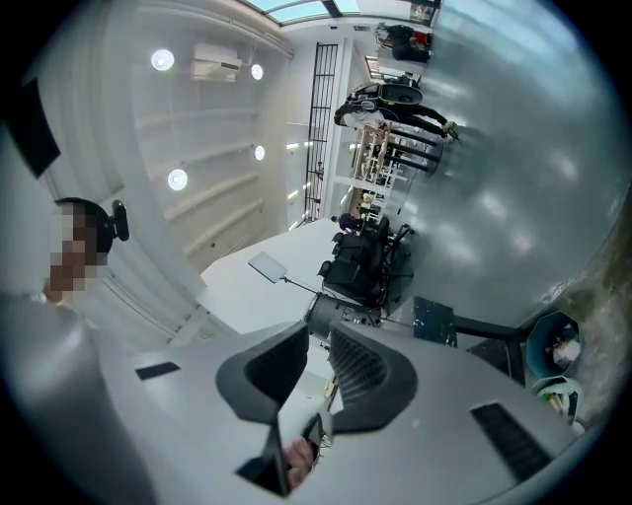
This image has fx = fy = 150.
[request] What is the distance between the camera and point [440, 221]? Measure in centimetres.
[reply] 130
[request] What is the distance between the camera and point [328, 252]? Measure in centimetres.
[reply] 355
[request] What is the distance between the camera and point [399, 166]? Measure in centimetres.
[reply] 444
